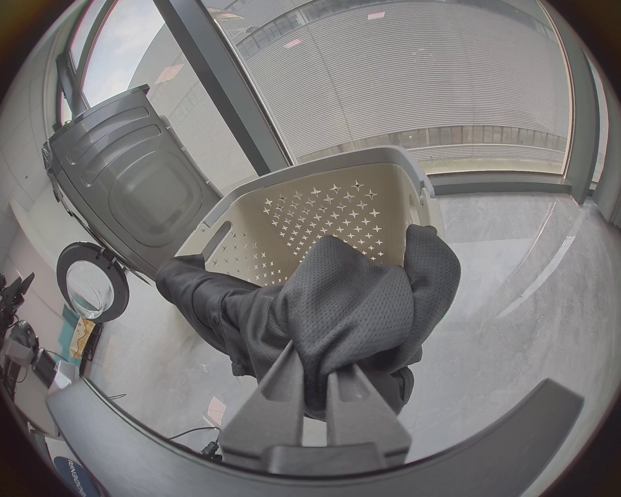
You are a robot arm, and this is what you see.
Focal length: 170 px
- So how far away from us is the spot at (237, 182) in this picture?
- 86.7 centimetres.
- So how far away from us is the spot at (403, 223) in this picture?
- 24.5 centimetres.
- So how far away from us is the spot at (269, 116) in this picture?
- 56.2 centimetres.
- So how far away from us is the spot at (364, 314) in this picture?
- 7.2 centimetres.
